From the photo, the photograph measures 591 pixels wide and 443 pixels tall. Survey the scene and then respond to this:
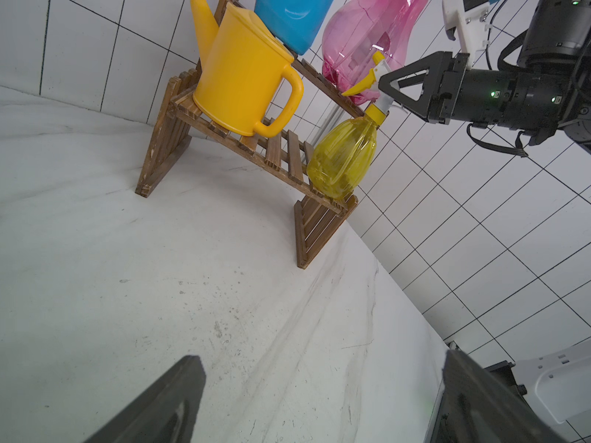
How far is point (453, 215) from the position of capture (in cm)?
63.5

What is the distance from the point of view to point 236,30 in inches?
11.40

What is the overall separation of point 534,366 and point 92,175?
0.67 metres

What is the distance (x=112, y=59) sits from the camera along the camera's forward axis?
43.4 cm

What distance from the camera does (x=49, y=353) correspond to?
0.21 meters

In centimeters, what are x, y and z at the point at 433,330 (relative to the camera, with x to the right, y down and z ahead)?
(36.3, 27.0, 62.8)

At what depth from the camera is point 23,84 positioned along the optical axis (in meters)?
0.40

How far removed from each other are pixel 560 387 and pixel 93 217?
63.1 centimetres

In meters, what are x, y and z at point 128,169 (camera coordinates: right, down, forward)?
(-0.251, -0.074, 0.398)

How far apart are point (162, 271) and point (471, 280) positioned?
692mm

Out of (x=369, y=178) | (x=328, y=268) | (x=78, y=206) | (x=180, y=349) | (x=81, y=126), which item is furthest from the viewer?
(x=369, y=178)

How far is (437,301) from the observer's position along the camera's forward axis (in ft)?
2.18

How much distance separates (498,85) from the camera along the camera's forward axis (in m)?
0.25

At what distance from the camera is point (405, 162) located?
2.308ft

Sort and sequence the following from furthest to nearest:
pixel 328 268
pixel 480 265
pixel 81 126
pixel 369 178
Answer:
1. pixel 369 178
2. pixel 480 265
3. pixel 328 268
4. pixel 81 126

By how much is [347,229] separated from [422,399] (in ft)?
1.40

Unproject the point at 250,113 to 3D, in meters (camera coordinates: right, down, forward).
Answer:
(-0.058, -0.135, 0.336)

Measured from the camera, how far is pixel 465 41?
0.26 meters

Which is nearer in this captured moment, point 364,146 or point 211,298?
point 211,298

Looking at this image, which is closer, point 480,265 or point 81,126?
point 81,126

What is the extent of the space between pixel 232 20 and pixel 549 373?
59.0 centimetres

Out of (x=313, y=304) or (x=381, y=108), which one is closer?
(x=381, y=108)

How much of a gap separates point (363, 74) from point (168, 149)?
326 mm
